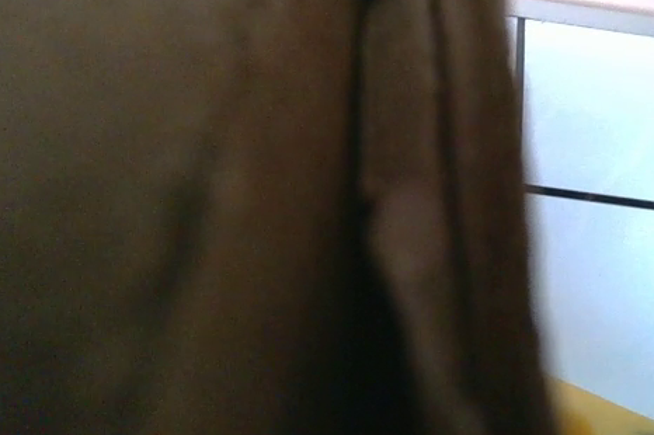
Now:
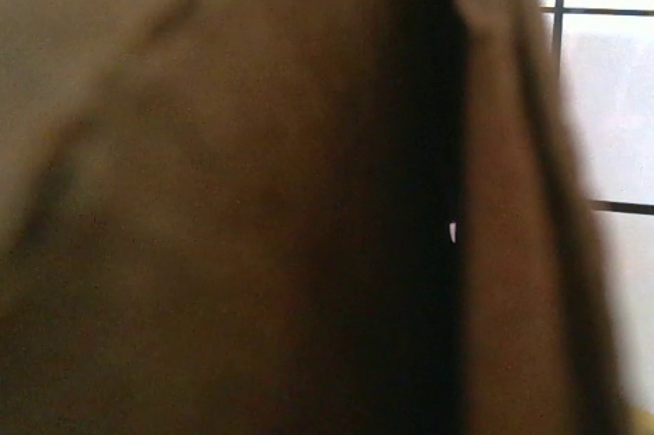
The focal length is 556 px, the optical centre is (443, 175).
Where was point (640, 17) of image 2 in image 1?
out of view
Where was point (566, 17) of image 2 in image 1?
out of view
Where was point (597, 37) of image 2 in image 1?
out of view
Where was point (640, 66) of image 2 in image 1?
out of view
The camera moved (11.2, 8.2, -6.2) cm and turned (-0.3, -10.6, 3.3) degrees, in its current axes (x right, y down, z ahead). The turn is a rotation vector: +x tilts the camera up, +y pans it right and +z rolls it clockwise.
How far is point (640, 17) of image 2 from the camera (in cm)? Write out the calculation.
In image 1: out of view, so can't triangulate
Depth ~ 23.9 cm
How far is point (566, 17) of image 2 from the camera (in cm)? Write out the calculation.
In image 1: out of view, so can't triangulate
Depth ~ 24.4 cm
